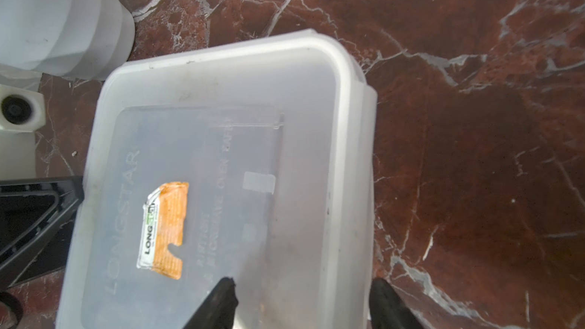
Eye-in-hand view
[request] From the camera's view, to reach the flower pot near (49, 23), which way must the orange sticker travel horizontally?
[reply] left
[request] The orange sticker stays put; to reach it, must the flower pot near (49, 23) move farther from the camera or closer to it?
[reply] closer
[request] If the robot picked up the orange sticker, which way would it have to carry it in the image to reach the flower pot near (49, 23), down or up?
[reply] up
